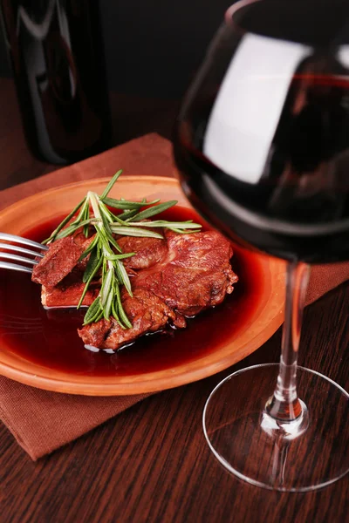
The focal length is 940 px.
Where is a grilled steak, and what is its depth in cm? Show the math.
Location: (152, 281)
Edges: (42, 294), (234, 273)
Span in the image = sqrt((234 - 42)^2 + (294 - 273)^2) = 193 px
True span: about 12.1 cm
Depth = focal length * true span / span in the image = 940 * 12.1 / 193 = 58.9 cm
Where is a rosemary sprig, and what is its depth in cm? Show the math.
Location: (110, 247)
Edges: (87, 323), (120, 170)
Span in the image = sqrt((120 - 87)^2 + (323 - 170)^2) = 157 px
True span: about 10.3 cm
Depth = focal length * true span / span in the image = 940 * 10.3 / 157 = 61.7 cm
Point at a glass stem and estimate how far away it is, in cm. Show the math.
Location: (290, 347)
Edges: (283, 420), (298, 263)
Span in the image = sqrt((298 - 283)^2 + (420 - 263)^2) = 158 px
True span: about 8.4 cm
Depth = focal length * true span / span in the image = 940 * 8.4 / 158 = 50.0 cm
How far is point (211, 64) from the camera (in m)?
0.435
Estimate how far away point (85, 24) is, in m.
0.726
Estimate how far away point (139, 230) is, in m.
0.621
